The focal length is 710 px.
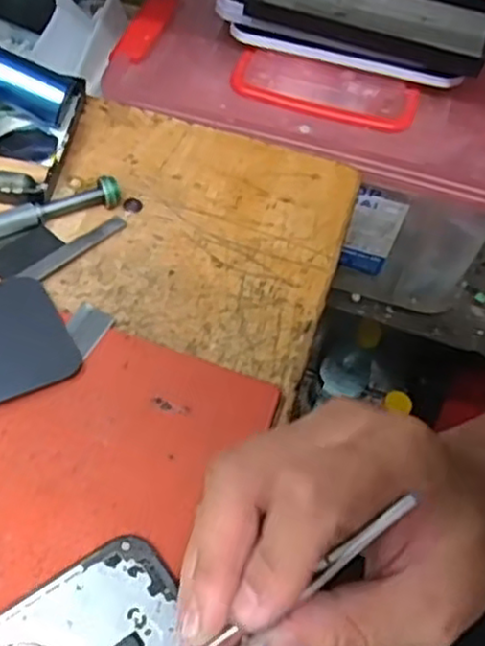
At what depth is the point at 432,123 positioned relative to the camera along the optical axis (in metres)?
0.518

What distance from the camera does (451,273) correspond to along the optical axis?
555mm

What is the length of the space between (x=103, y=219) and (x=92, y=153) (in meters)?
0.052

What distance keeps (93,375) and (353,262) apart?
0.301m

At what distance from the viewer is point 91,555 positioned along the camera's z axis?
0.896 feet

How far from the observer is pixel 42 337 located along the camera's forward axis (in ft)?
1.073

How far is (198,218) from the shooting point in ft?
1.300

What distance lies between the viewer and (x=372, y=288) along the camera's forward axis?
593 millimetres

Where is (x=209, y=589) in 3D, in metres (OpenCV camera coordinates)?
(-0.011, 0.084, 0.225)

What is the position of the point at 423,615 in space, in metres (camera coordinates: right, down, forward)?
(0.056, 0.092, 0.235)

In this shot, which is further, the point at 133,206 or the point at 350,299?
the point at 350,299

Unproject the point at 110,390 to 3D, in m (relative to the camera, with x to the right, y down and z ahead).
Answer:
(-0.061, 0.031, 0.319)

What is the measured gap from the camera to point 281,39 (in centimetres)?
52.6

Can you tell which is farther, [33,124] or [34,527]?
[33,124]

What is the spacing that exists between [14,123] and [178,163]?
0.107m

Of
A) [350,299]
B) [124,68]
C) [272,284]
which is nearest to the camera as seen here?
[272,284]

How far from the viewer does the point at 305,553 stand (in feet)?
0.685

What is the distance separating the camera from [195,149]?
426mm

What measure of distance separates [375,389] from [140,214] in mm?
689

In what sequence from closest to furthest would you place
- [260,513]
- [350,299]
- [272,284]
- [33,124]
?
[260,513], [272,284], [33,124], [350,299]

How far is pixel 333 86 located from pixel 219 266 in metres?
0.217

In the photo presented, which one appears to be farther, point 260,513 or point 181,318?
point 181,318

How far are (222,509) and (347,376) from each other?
0.721 meters
